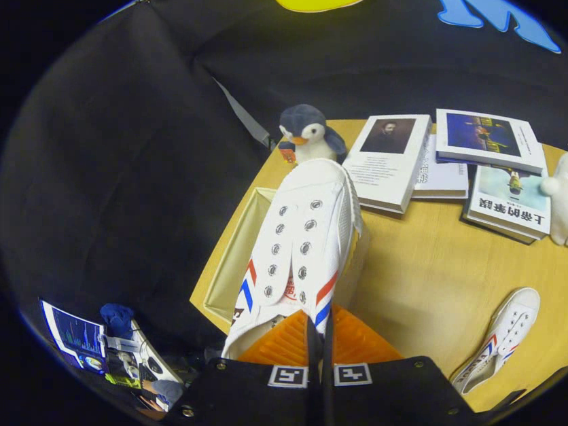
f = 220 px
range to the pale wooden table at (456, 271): 298 millimeters.
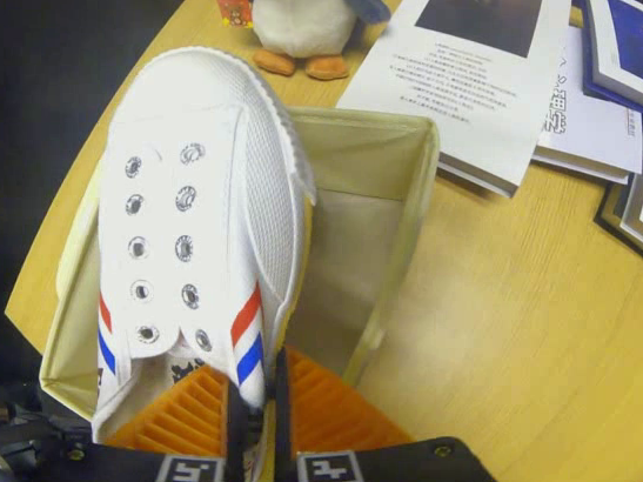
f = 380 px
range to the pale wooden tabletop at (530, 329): 321 millimeters.
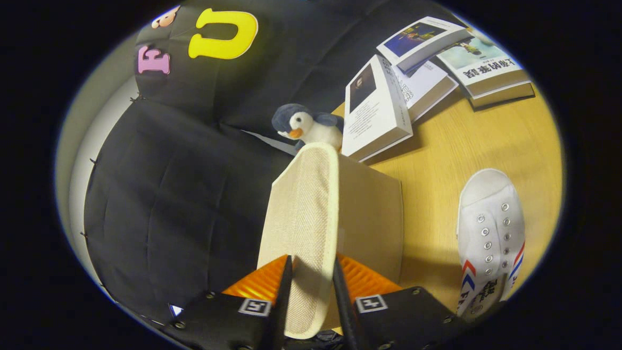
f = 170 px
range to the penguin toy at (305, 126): 406 millimeters.
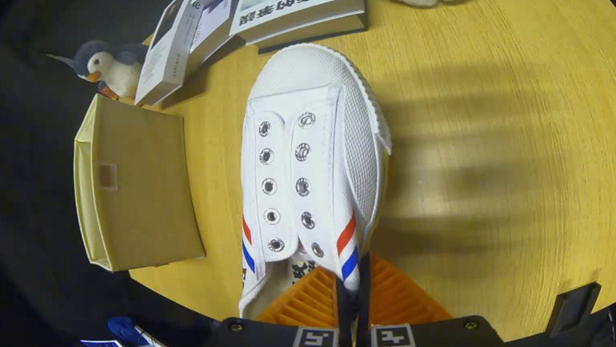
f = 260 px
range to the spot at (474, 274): 209 millimeters.
